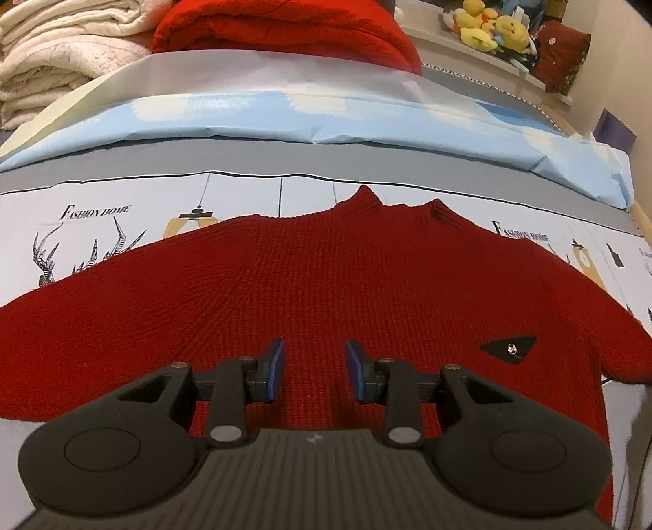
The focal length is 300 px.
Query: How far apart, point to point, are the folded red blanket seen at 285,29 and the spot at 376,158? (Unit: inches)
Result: It's about 12.5 inches.
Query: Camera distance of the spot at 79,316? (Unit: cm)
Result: Maybe 23.7 centimeters.
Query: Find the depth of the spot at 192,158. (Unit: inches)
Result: Roughly 15.8 inches from the viewpoint.
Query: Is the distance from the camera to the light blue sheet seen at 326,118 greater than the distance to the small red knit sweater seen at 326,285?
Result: Yes
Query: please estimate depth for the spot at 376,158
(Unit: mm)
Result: About 449 millimeters.
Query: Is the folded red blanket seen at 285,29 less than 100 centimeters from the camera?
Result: Yes
